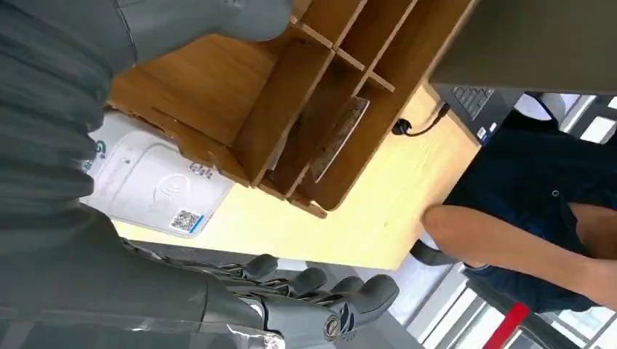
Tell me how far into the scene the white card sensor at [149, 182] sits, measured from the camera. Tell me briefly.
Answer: Maybe 25.1 centimetres.
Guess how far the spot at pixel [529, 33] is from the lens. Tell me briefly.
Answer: The camera is 28.7 centimetres from the spot at pixel [529, 33].
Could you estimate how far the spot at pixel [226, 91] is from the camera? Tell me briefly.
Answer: Its depth is about 22.9 centimetres.
